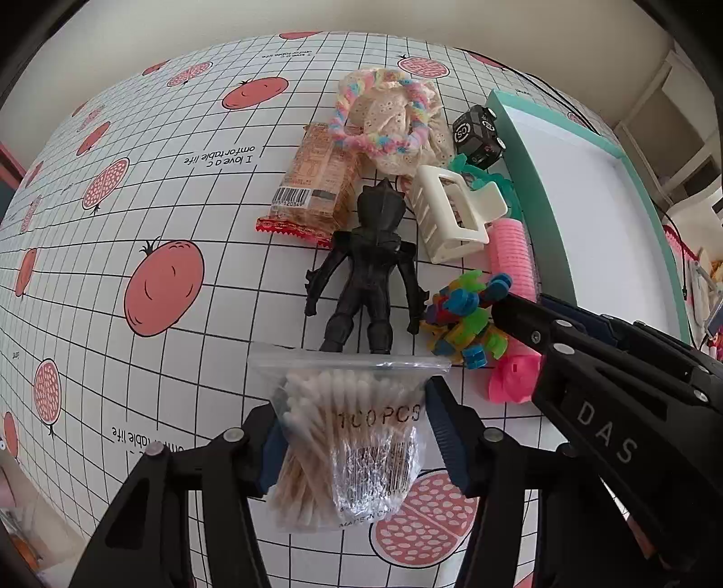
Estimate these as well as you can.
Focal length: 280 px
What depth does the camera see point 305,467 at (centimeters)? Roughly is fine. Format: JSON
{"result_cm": 9}
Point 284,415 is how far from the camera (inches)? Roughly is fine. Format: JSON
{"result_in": 4}
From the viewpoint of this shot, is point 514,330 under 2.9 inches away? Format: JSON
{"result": false}
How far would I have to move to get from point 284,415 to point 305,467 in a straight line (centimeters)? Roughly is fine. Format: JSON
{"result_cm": 2}
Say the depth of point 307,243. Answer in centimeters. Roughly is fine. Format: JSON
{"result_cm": 16}
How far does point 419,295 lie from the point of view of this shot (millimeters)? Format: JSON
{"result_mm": 137}
